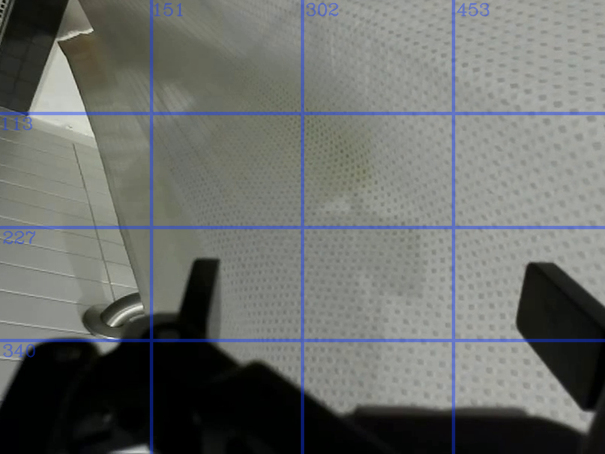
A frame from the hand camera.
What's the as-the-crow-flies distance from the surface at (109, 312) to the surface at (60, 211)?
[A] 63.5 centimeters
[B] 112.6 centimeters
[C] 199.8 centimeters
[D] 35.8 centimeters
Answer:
D
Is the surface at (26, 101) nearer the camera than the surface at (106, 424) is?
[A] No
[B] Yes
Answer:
A
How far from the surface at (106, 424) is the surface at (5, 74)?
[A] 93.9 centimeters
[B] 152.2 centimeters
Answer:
B
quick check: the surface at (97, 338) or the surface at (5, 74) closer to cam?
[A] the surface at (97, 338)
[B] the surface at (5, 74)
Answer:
A
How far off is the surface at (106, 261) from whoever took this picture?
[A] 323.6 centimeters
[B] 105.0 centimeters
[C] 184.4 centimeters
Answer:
B
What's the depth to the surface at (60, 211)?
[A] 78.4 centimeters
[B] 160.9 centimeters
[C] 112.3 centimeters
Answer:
C
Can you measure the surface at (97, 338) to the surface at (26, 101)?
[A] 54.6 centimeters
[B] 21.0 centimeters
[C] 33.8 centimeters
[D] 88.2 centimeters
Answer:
D
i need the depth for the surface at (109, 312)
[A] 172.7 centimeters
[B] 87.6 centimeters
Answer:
B
